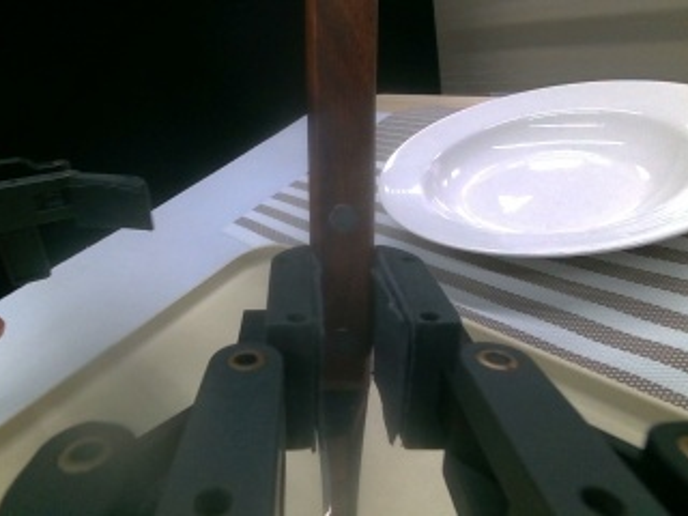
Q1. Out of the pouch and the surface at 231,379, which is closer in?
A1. Not visible.

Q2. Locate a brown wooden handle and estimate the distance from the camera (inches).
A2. 340,162, 3.3 inches

